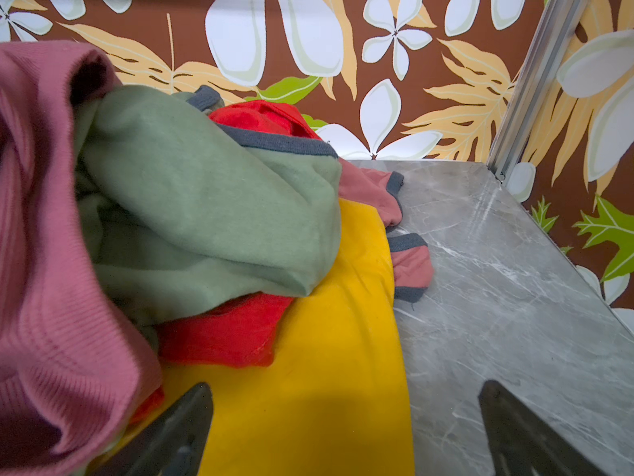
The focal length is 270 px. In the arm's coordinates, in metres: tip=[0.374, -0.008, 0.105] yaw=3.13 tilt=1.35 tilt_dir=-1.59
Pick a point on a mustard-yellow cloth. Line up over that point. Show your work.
Mustard-yellow cloth: pixel (311, 418)
Where the gripper would land: (337, 461)
Error right in the image ≈ -0.015 m
Error up in the image ≈ 0.017 m
Image right, in the arm's axes = (cos(yaw), sin(yaw)) = (cos(3.13), sin(3.13)) = (-1.000, 0.012)
Image up, in the arm's axes = (-sin(yaw), cos(yaw)) = (-0.012, -1.000)
Move = error right · image right + error up · image up = -0.015 · (-1.000, 0.012) + 0.017 · (-0.012, -1.000) = (0.015, -0.017) m
New position = tip + move = (0.374, -0.008) + (0.015, -0.017) = (0.389, -0.025) m
Distance to move = √(0.015² + (-0.017)²) = 0.023 m
Lined up before moving (within 0.02 m)? 0.023 ≥ 0.02, so no
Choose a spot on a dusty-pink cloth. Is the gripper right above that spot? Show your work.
Dusty-pink cloth: pixel (58, 368)
Where the gripper would land: (337, 461)
Error right in the image ≈ -0.092 m
Error up in the image ≈ 0.004 m
Image right, in the arm's axes = (cos(yaw), sin(yaw)) = (cos(3.13), sin(3.13)) = (-1.000, 0.012)
Image up, in the arm's axes = (-sin(yaw), cos(yaw)) = (-0.012, -1.000)
Move = error right · image right + error up · image up = -0.092 · (-1.000, 0.012) + 0.004 · (-0.012, -1.000) = (0.092, -0.005) m
New position = tip + move = (0.374, -0.008) + (0.092, -0.005) = (0.466, -0.013) m
Distance to move = √(0.092² + (-0.005)²) = 0.092 m
Lined up (within 0.02 m)? 0.092 ≥ 0.02, so no
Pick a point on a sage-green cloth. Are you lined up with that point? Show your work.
Sage-green cloth: pixel (211, 219)
Where the gripper would land: (337, 461)
Error right in the image ≈ -0.070 m
Error up in the image ≈ 0.081 m
Image right, in the arm's axes = (cos(yaw), sin(yaw)) = (cos(3.13), sin(3.13)) = (-1.000, 0.012)
Image up, in the arm's axes = (-sin(yaw), cos(yaw)) = (-0.012, -1.000)
Move = error right · image right + error up · image up = -0.070 · (-1.000, 0.012) + 0.081 · (-0.012, -1.000) = (0.069, -0.082) m
New position = tip + move = (0.374, -0.008) + (0.069, -0.082) = (0.443, -0.090) m
Distance to move = √(0.069² + (-0.082)²) = 0.107 m
Lined up (within 0.02 m)? 0.107 ≥ 0.02, so no
